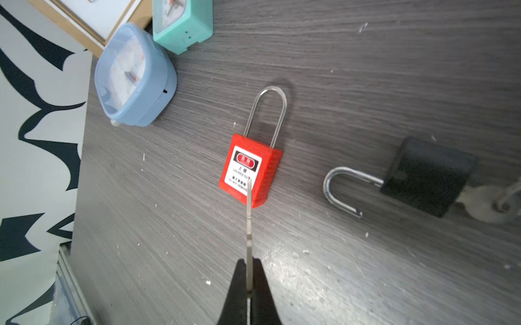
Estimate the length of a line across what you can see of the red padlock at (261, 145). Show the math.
Actual size: about 4.1 cm
Opposite edges: (232, 135), (282, 153)
Size in pixels = sqrt((282 - 232)^2 + (153 - 135)^2) = 53 px
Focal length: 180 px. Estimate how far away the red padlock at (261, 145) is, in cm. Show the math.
Depth = focal length * actual size / size in pixels = 180 * 4.1 / 53 = 13.9 cm
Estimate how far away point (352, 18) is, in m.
0.120
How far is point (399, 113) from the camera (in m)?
0.107
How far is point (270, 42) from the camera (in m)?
0.152
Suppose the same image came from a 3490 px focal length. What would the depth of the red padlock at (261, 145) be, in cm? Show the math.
Depth = focal length * actual size / size in pixels = 3490 * 4.1 / 53 = 270.0 cm
